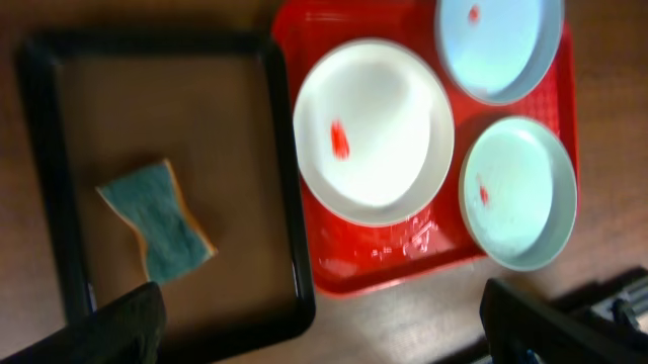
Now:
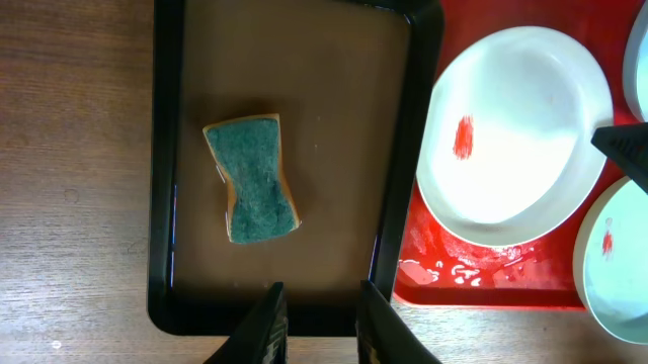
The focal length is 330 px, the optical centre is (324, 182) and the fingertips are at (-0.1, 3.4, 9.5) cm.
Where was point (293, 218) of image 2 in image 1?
[205, 247]
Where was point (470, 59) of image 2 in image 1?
[320, 76]
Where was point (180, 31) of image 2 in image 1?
[55, 111]
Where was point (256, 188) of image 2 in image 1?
[162, 228]
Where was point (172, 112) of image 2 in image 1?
[63, 182]
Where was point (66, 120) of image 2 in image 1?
out of view
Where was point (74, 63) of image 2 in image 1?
out of view
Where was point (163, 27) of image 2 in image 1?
[34, 111]
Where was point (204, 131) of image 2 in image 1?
[98, 191]
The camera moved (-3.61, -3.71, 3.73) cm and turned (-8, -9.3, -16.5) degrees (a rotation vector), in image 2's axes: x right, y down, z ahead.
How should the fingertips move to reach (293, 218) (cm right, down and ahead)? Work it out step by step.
Match in image 1: (205, 247)
Lens distortion: small
Without the rotation = (205, 247) rotated by (8, 9.3, 16.5) degrees = (257, 172)
Disparity in y = 172 - 218 = -46 px
Pixels from centre = 172 - 182 = -10 px
Depth = (focal length * move down - pixels from centre * move ahead) / disparity = (330 * (-3.71) - (-10) * 3.73) / (-46) = (-1224.3 - (-37.3)) / (-46) = -1187 / (-46) = 25.8 cm
Right of the camera = (x - centre x) * depth / focal length = (293 - 324) * 25.8 / 330 = -2.4 cm
Down from the camera = (y - centre y) * depth / focal length = (218 - 182) * 25.8 / 330 = 2.8 cm
Offset = (right, down, depth) - fingertips = (-2.4, 2.8, 25.8) - (-0.1, 3.4, 9.5) = (-2.3, -0.6, 16.3) cm
Between the fingers? no
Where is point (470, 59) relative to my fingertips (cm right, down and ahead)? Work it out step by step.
Match in image 1: (320, 76)
Lens distortion: small
Without the rotation = (320, 76) rotated by (8, 9.3, 16.5) degrees = (414, 32)
Disparity in x = 414 - 470 = -56 px
Pixels from centre = 414 - 324 = 90 px
Depth = (focal length * move right - pixels from centre * move ahead) / disparity = (330 * (-3.61) - 90 * 3.73) / (-56) = (-1191.3 - 335.7) / (-56) = -1527 / (-56) = 27.3 cm
Right of the camera ≈ 12.2 cm
Down from the camera ≈ -10.3 cm
Offset = (right, down, depth) - fingertips = (12.2, -10.3, 27.3) - (-0.1, 3.4, 9.5) = (12.3, -13.7, 17.8) cm
Between the fingers? no
